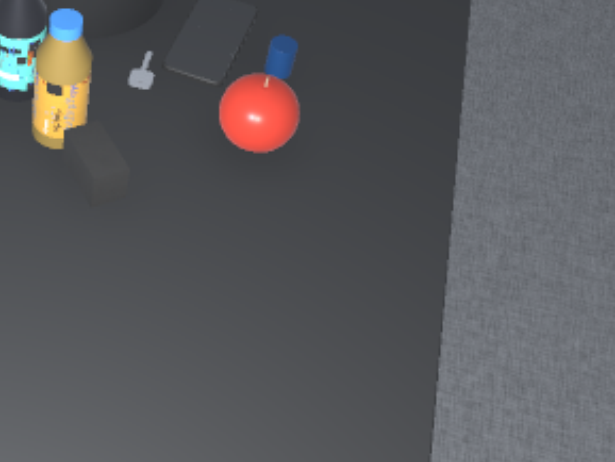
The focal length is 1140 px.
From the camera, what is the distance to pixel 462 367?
2.131m

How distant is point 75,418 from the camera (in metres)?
0.900

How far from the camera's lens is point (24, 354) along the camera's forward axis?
36.41 inches

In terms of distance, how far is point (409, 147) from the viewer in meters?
1.177

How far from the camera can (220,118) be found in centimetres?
110.3
